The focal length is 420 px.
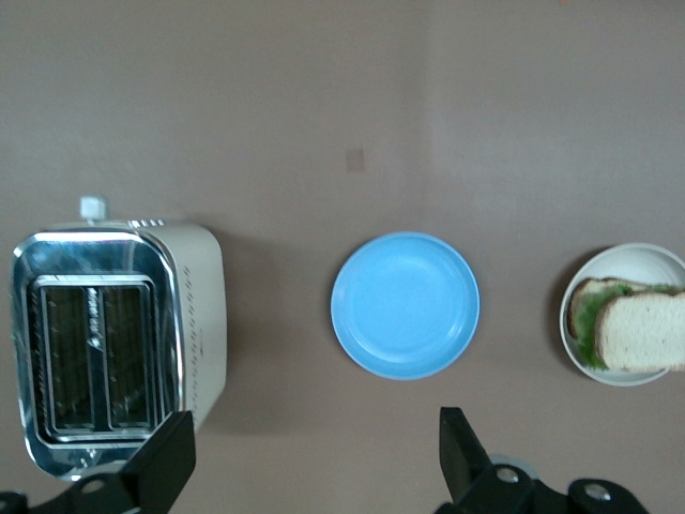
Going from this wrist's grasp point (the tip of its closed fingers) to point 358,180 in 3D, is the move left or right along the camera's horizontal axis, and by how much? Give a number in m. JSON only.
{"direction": "right", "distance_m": 0.026}

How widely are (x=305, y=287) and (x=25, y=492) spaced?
1.612 ft

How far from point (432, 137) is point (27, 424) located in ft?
1.789

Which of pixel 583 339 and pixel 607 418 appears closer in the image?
pixel 583 339

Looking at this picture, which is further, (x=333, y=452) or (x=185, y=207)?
(x=333, y=452)

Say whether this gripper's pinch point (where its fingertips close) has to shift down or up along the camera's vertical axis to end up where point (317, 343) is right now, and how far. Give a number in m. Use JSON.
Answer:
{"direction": "down", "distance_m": 0.050}

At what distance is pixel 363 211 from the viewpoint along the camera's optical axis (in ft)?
1.824

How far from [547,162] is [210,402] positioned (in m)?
0.532

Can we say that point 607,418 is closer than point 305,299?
No

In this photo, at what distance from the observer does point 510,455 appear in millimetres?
604

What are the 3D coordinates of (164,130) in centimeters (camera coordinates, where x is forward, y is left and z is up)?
(53.4, 23.6, 17.0)

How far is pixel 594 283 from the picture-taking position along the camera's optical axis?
56.4 cm

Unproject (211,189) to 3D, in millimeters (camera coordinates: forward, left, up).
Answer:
(545, 177, 96)

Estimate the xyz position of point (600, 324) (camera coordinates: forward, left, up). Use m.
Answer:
(0.527, -0.327, -0.081)

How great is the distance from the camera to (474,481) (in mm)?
107

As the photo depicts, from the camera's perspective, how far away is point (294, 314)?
568 mm

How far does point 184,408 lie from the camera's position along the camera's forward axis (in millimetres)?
399

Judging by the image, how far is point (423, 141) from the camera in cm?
54.9

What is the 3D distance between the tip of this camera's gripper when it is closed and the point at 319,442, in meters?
0.470

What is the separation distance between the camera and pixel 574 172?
1.841ft

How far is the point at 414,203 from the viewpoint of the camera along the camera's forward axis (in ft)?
1.829

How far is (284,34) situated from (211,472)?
607mm

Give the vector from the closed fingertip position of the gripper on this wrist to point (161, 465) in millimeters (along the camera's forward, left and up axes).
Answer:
(-43, 44, 2)

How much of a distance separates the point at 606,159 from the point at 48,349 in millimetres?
690

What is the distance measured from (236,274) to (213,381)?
0.466 feet
